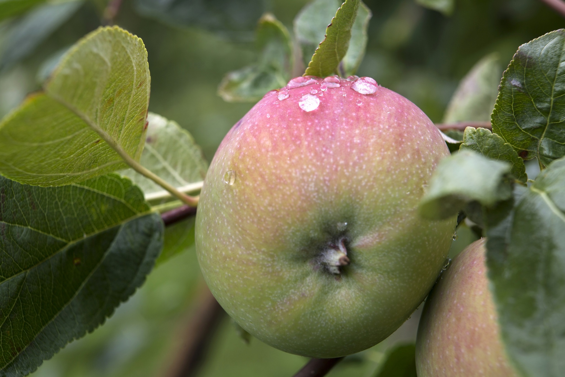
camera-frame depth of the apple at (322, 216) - 7.7 inches
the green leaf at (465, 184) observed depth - 6.7 inches
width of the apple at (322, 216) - 2.8 inches
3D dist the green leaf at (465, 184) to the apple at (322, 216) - 1.6 inches
